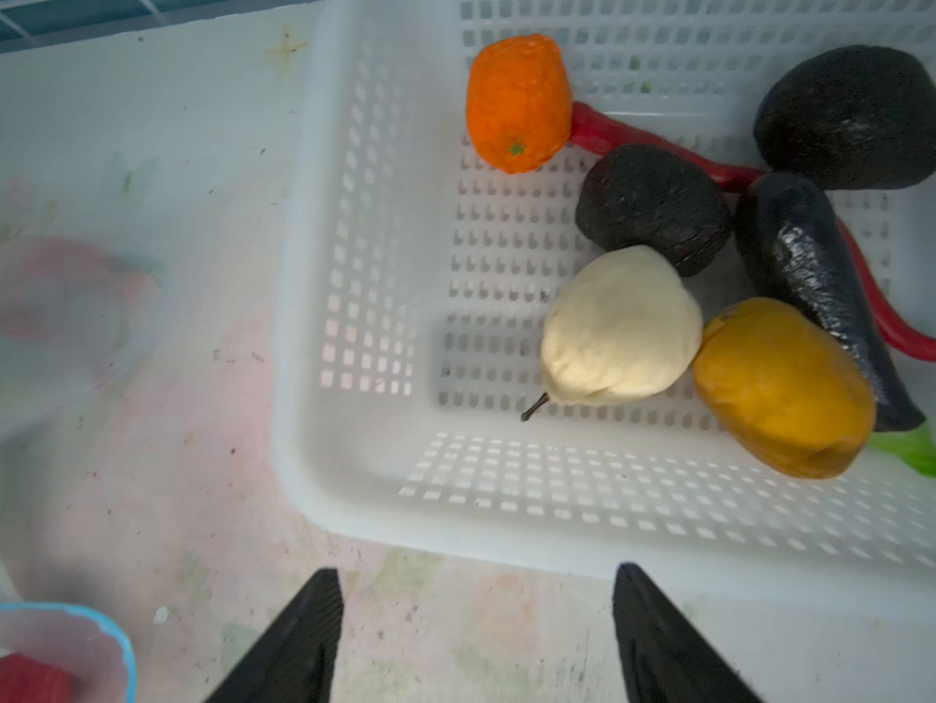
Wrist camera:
Input: Does pointing the jaws straight at the white basket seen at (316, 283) require an upward or a downward shift in the gripper camera image?
Output: In the picture, up.
Input: Alignment to the cream pear, two components please: lateral and vertical.
Output: Shift 6.9 centimeters to the right and 1.0 centimeters up.
Input: how far sideways is the white basket from the tool tip
Output: I'd say 6.2 centimeters to the left.
Input: How far must you still advance to be level with the cream pear?
Output: 11.1 centimeters ahead.
